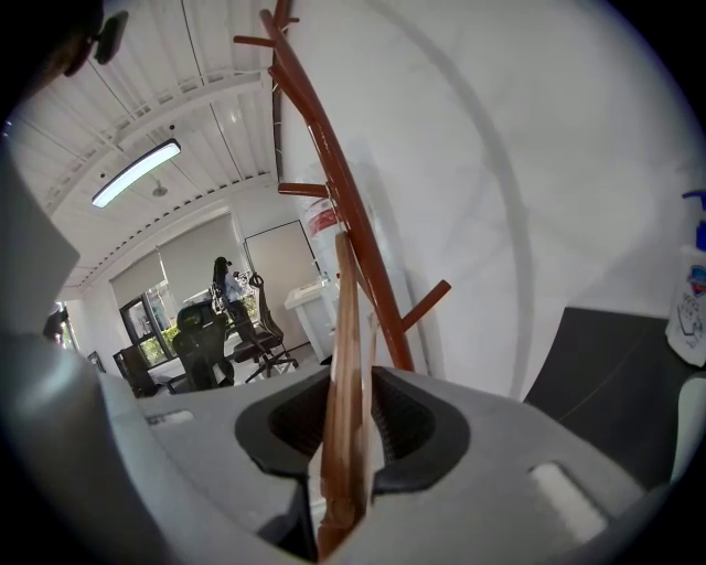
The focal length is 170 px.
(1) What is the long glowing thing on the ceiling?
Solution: A ceiling light
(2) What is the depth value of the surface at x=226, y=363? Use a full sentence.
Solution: Looking through the camera, the surface at x=226, y=363 is about 118.5 centimeters away.
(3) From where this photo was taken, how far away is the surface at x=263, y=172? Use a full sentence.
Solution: The camera's distance to the surface at x=263, y=172 comes out to 255.3 centimeters.
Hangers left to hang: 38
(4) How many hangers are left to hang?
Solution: There are 38 hangers left to hang.
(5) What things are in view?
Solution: Coat rack, office chairs, windows, ceiling light, pump bottle, gripper
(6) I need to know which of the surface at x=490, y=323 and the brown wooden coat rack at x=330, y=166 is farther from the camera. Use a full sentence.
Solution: Of the surface at x=490, y=323 and the brown wooden coat rack at x=330, y=166, the camera is farther from the surface at x=490, y=323.
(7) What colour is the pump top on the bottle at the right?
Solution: Blue
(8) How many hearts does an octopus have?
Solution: An octopus has three hearts.
